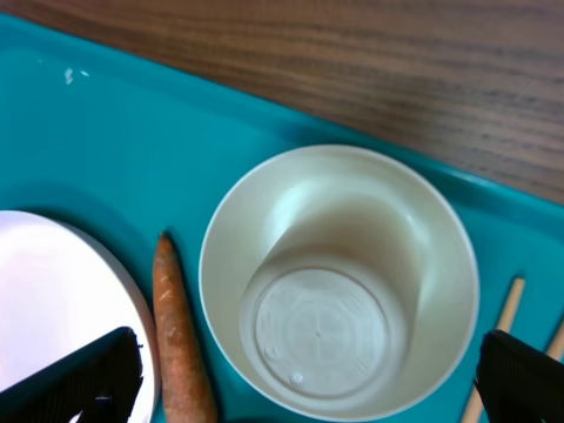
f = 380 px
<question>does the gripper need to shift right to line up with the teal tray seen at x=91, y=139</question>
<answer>no</answer>
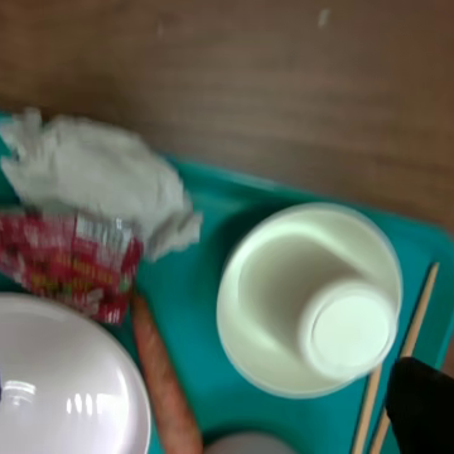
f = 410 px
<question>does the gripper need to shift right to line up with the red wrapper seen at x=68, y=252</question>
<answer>no</answer>
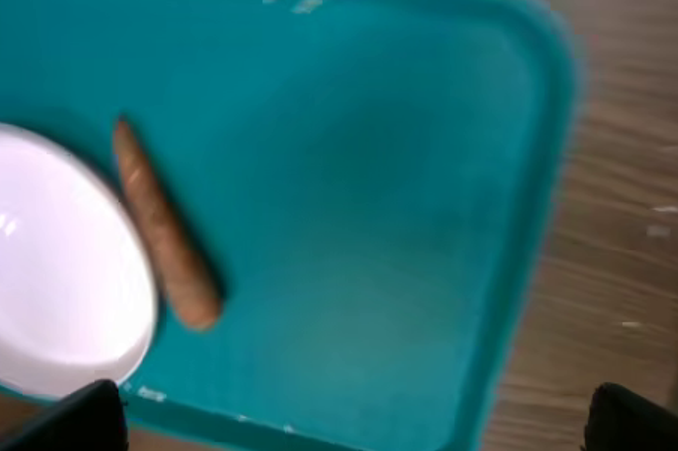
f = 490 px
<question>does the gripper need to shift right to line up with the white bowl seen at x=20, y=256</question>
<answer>no</answer>
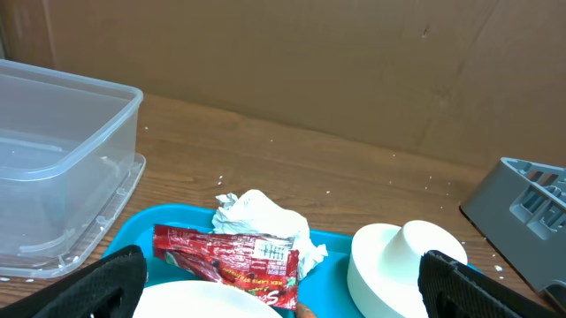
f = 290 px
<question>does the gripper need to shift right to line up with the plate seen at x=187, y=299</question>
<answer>no</answer>
